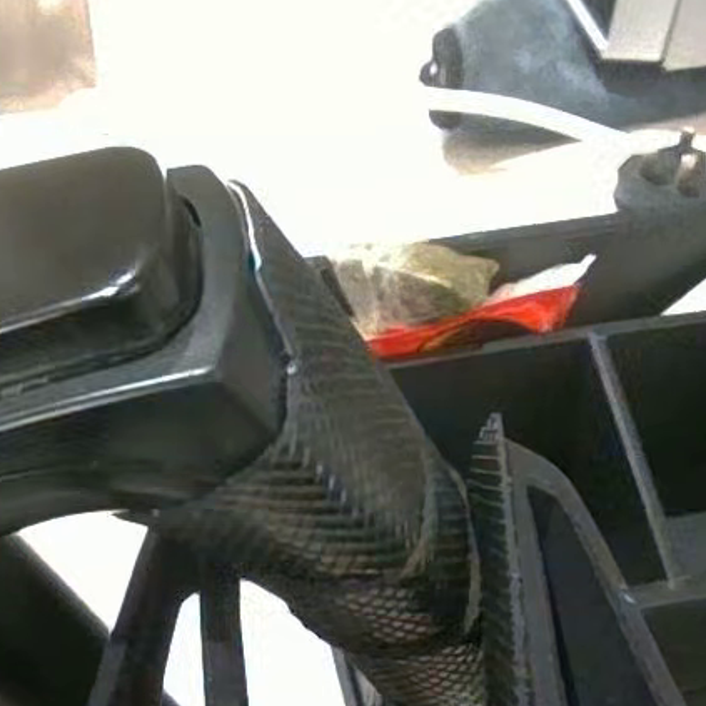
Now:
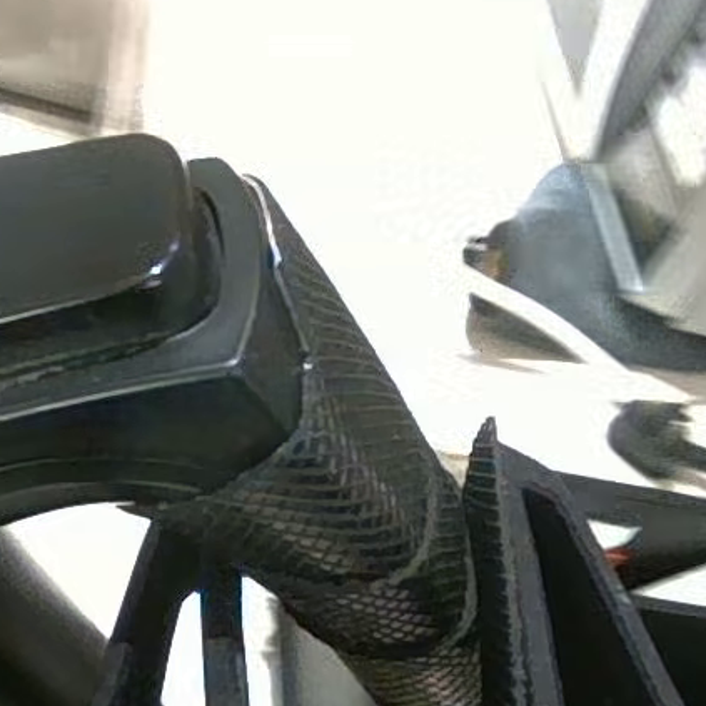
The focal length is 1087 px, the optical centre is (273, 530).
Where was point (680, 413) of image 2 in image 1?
[689, 152]
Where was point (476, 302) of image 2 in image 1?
[440, 117]
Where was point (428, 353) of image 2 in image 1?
[407, 184]
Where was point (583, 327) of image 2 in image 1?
[563, 105]
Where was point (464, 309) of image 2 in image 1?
[433, 132]
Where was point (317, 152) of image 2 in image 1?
[260, 39]
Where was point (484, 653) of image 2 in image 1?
on the gripper
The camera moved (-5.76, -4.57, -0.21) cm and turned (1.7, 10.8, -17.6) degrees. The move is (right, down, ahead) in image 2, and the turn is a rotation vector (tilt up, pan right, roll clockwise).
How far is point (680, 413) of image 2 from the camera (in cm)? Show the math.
In image 1: (689, 152)
Lens distortion: small
Corrected for the turn = (689, 152) rotated by (-1.7, -10.8, 17.6) degrees = (550, 312)
Disparity in x = 550 - 680 = -130 px
Pixels from centre = 550 - 273 = 277 px
Depth = (focal length · move right - pixels from centre · move ahead) / disparity = (1087 · (-5.76) - 277 · (-0.21)) / (-130) = (-6261.12 - (-58.17)) / (-130) = -6202.95 / (-130) = 47.7 cm
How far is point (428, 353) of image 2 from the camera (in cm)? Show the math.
In image 1: (407, 184)
Lens distortion: small
Corrected for the turn = (407, 184) rotated by (-1.7, -10.8, 17.6) degrees = (296, 248)
Disparity in x = 296 - 428 = -132 px
Pixels from centre = 296 - 273 = 23 px
Depth = (focal length · move right - pixels from centre · move ahead) / disparity = (1087 · (-5.76) - 23 · (-0.21)) / (-132) = (-6261.12 - (-4.83)) / (-132) = -6256.29 / (-132) = 47.4 cm
